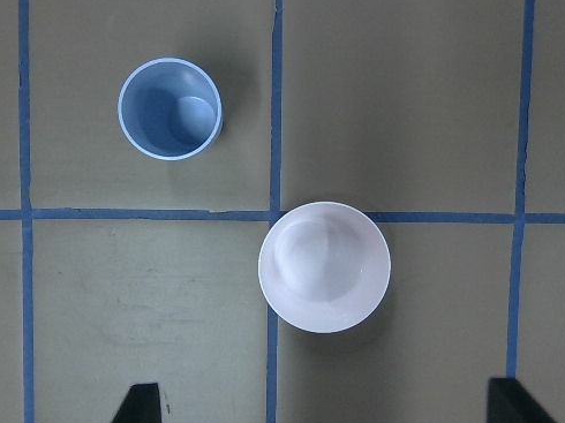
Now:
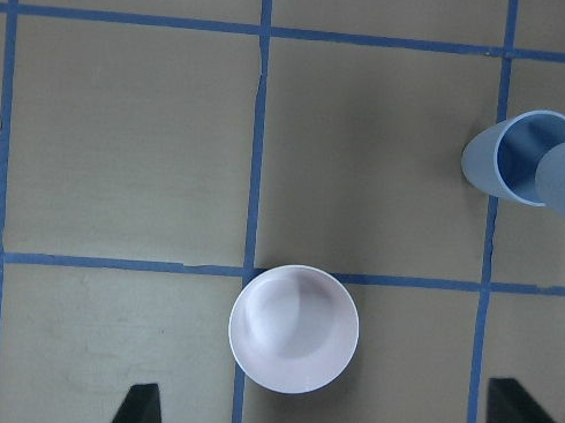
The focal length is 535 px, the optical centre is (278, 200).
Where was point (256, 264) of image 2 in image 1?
[282, 207]
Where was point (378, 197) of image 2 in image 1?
[404, 131]
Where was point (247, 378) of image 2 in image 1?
[280, 321]
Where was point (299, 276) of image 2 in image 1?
[326, 216]
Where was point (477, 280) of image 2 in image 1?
[511, 212]
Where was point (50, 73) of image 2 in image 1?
[64, 25]
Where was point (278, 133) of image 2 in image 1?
[297, 71]
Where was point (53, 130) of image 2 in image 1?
[72, 83]
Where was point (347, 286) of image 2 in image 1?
[376, 222]
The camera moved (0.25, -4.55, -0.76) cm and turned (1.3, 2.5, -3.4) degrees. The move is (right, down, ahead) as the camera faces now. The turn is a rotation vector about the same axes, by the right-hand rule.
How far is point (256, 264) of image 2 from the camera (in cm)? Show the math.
In image 1: (282, 207)
Lens distortion: small
Without the rotation = (282, 207) rotated by (-1.3, -2.5, 3.4) degrees = (258, 219)
Shift in y = 219 - 264 = -45 px
Pixels from centre = 219 - 200 = 19 px
Depth = (focal length * move down - pixels from centre * move ahead) / shift = (535 * (-4.55) - 19 * (-0.76)) / (-45) = (-2434.25 - (-14.44)) / (-45) = -2419.81 / (-45) = 53.8 cm
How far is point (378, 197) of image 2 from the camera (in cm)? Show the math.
In image 1: (404, 131)
Lens distortion: small
Without the rotation = (404, 131) rotated by (-1.3, -2.5, 3.4) degrees = (383, 151)
Shift in y = 151 - 197 = -46 px
Pixels from centre = 151 - 200 = -49 px
Depth = (focal length * move down - pixels from centre * move ahead) / shift = (535 * (-4.55) - (-49) * (-0.76)) / (-46) = (-2434.25 - 37.24) / (-46) = -2471.49 / (-46) = 53.7 cm
